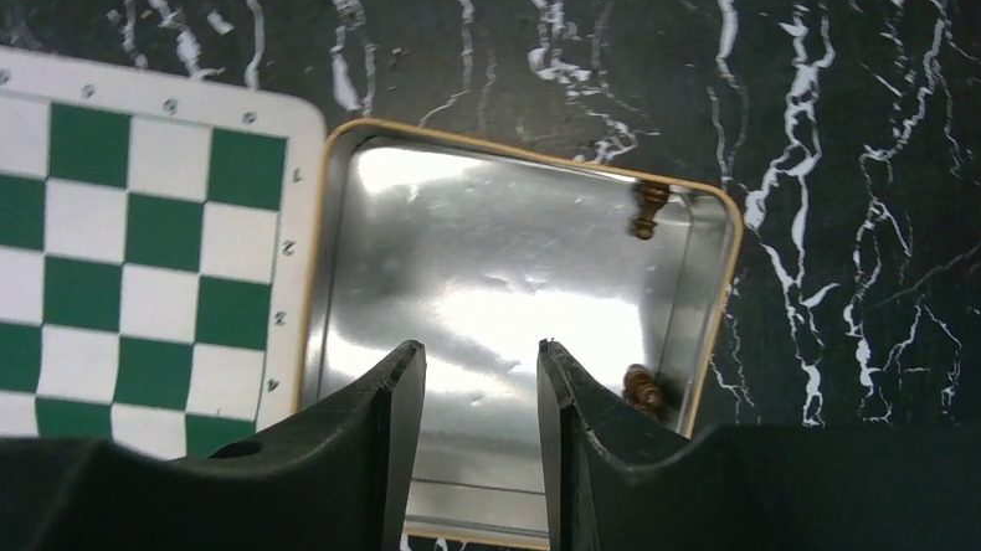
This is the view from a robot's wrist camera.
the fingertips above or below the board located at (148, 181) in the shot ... below
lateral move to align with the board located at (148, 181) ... 16.7 cm to the left
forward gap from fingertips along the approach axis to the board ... 13.0 cm
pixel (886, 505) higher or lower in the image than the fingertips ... lower
